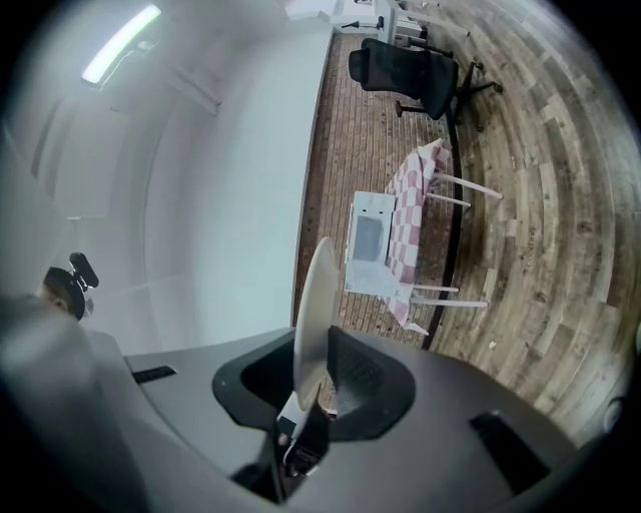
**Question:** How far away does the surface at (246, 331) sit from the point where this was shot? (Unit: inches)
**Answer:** 56.7 in.

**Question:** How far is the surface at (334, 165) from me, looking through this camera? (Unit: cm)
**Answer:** 123.3 cm.

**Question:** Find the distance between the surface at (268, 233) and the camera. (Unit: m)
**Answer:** 1.269 m.

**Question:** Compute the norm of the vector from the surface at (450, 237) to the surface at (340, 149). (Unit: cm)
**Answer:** 126.6 cm.

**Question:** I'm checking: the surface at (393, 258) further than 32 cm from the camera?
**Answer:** Yes.

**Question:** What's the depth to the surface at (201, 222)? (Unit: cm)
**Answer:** 141.1 cm.

